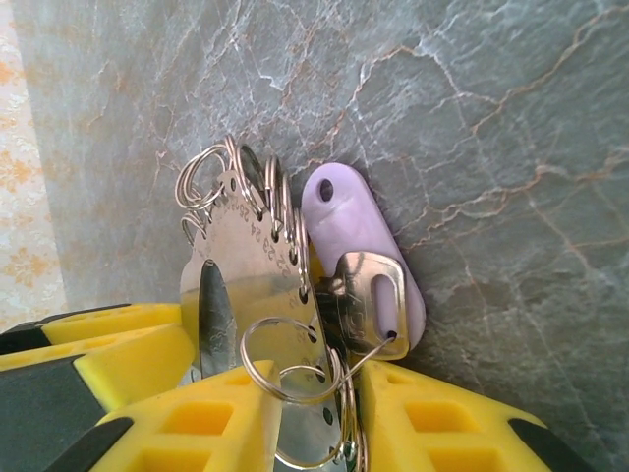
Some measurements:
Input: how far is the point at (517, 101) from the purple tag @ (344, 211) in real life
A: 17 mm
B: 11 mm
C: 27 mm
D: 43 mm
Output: D: 43 mm
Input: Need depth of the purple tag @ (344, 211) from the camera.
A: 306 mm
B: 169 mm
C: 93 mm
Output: C: 93 mm
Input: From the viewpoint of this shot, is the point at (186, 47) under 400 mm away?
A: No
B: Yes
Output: B: Yes
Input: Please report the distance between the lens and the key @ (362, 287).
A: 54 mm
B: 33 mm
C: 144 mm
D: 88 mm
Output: D: 88 mm
